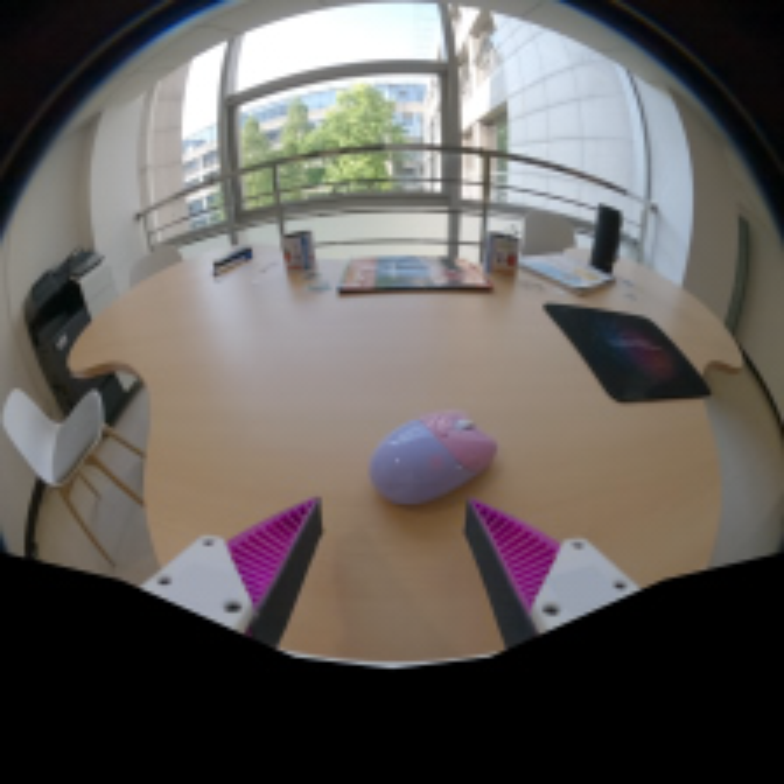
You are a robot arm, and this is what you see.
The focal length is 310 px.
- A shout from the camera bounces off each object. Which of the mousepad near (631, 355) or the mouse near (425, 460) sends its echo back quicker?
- The mouse
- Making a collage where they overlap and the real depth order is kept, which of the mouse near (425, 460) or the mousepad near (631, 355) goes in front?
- The mouse
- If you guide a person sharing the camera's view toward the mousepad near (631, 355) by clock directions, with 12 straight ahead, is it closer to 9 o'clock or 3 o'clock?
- 3 o'clock
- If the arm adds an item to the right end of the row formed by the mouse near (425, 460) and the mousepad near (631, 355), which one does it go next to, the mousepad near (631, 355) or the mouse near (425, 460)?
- The mousepad
